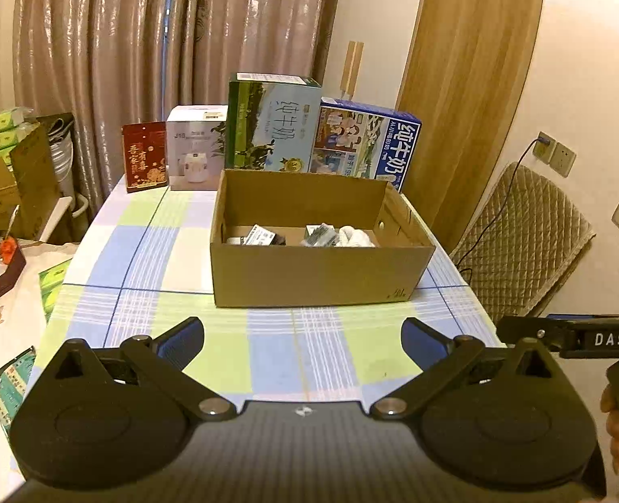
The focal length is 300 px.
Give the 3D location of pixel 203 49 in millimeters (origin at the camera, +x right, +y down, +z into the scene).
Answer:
(-520, -999, 1172)

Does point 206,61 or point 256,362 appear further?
point 206,61

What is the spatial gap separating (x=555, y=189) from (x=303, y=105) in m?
0.797

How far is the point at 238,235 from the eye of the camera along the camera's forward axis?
1.931 ft

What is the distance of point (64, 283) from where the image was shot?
1.334 feet

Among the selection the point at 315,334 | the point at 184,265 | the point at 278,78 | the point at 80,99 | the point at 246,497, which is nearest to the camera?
the point at 246,497

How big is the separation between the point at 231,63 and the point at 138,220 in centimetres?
111.8

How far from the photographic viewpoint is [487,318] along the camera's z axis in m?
0.521

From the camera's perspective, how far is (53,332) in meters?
0.332

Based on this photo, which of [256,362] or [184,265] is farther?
[184,265]

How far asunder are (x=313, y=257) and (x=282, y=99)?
1.264 feet

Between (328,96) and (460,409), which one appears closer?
(460,409)

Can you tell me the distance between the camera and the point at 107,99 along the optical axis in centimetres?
117.1

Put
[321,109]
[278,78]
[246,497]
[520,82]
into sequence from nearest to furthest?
[246,497] → [278,78] → [321,109] → [520,82]

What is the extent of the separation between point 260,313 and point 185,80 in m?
1.345

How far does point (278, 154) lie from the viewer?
0.679 m

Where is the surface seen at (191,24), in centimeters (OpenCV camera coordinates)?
(-55.8, -108.5, 105.1)

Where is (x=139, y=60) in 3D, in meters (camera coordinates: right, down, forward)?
(-0.844, -0.950, 1.093)

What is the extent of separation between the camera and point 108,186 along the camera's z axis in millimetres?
1474

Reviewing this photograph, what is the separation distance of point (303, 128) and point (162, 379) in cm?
66.0

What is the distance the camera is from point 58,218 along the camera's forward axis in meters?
0.997

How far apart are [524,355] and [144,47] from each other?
5.540 ft

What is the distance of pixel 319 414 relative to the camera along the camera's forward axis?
0.192 feet
